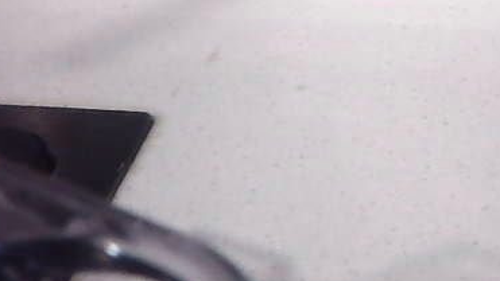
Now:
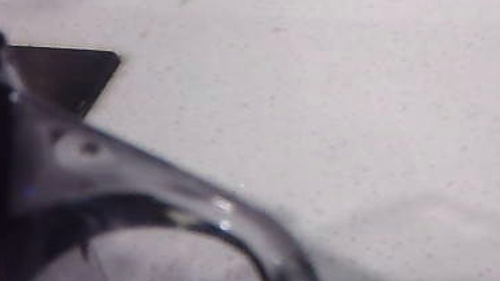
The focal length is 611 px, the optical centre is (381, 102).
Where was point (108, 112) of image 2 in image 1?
[146, 174]
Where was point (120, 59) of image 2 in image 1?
[153, 120]
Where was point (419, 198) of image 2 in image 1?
[448, 257]
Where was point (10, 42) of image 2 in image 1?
[43, 103]
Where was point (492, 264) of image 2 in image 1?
out of view
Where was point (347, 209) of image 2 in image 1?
[379, 269]
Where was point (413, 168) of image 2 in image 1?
[439, 227]
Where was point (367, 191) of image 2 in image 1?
[397, 251]
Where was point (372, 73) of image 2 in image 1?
[395, 131]
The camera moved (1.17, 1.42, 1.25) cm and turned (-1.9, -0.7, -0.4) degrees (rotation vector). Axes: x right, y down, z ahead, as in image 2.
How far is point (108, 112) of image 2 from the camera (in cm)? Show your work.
Match in image 1: (146, 174)
Lens distortion: small
Corrected for the turn = (146, 174) rotated by (1.9, 0.7, 0.4) degrees = (155, 152)
Disparity in x = 155 - 108 = 47 px
Pixels from centre = 155 - 381 = -226 px
Depth = (focal length · move right - pixels from centre · move ahead) / disparity = (611 · 1.17 - (-226) · 1.25) / 47 = (714.87 - (-282.5)) / 47 = 997.37 / 47 = 21.2 cm
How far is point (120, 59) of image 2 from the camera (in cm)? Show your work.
Match in image 1: (153, 120)
Lens distortion: small
Corrected for the turn = (153, 120) rotated by (1.9, 0.7, 0.4) degrees = (162, 98)
Disparity in x = 162 - 120 = 42 px
Pixels from centre = 162 - 381 = -219 px
Depth = (focal length · move right - pixels from centre · move ahead) / disparity = (611 · 1.17 - (-219) · 1.25) / 42 = (714.87 - (-273.75)) / 42 = 988.62 / 42 = 23.5 cm
